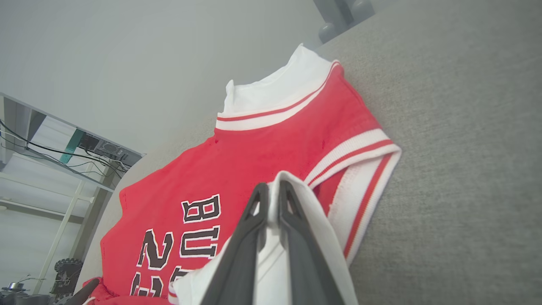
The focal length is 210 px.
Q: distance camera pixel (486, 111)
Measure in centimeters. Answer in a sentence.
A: Along the camera's viewing axis, pixel (486, 111) is 9.9 centimeters out.
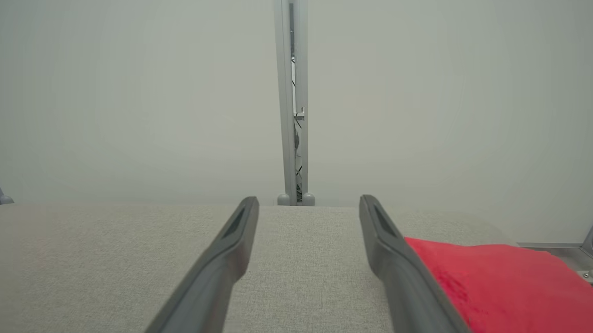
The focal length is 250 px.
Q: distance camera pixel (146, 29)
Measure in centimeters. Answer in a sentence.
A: Along the camera's viewing axis, pixel (146, 29) is 65.9 centimeters out.
